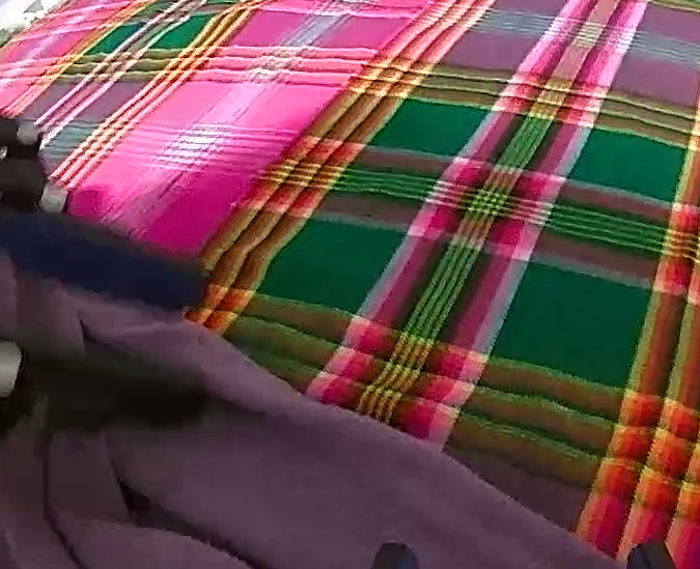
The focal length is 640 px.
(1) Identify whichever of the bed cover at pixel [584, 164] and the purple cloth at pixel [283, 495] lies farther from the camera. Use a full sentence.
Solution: Of the bed cover at pixel [584, 164] and the purple cloth at pixel [283, 495], the one farther from the camera is the bed cover.
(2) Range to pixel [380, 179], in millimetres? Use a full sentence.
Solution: Looking through the camera, pixel [380, 179] is about 219 mm away.
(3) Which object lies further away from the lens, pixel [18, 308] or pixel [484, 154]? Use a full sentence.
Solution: Between pixel [18, 308] and pixel [484, 154], the one lying at greater depth is pixel [484, 154].
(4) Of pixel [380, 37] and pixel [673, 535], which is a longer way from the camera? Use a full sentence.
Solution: Between pixel [380, 37] and pixel [673, 535], the object deeper in the scene is pixel [380, 37].
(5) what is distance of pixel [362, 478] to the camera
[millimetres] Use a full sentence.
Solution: In this image, the depth of pixel [362, 478] is roughly 130 mm.
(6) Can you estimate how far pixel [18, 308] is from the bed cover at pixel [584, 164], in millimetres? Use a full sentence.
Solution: Between the bed cover at pixel [584, 164] and pixel [18, 308], the distance is 187 mm.
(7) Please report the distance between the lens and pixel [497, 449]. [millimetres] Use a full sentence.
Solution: In camera coordinates, pixel [497, 449] has a depth of 142 mm.
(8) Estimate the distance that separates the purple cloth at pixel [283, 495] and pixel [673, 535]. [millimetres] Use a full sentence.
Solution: The direct distance between the purple cloth at pixel [283, 495] and pixel [673, 535] works out to 86 mm.
